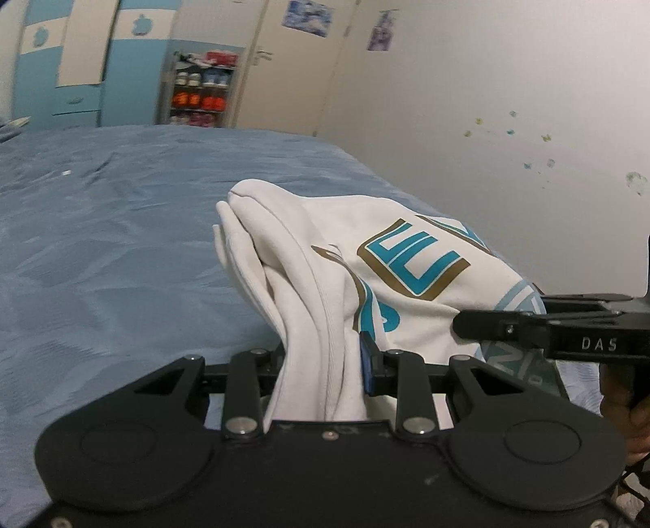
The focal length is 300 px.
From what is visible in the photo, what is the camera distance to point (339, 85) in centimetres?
302.1

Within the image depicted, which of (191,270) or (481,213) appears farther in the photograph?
(481,213)

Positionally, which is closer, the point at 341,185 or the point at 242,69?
the point at 341,185

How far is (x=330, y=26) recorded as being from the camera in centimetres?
267.8

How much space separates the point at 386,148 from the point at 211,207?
221.5cm

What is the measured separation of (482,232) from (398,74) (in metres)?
1.615

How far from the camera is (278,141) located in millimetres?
1233

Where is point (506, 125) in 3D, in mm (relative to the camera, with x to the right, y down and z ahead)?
(1111, -888, 1475)

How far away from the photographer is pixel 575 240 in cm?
119.0

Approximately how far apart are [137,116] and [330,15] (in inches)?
93.55

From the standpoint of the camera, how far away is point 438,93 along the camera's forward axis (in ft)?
6.243

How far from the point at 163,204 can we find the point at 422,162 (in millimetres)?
2023

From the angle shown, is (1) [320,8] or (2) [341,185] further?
(1) [320,8]

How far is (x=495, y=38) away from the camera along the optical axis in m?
1.363

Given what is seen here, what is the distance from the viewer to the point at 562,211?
1237 millimetres

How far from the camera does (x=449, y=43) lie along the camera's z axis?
170.7cm

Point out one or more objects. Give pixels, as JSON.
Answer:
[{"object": "white shirt", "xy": [406, 264]}]

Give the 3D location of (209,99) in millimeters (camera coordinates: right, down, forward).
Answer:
(-1151, -1693, 2526)
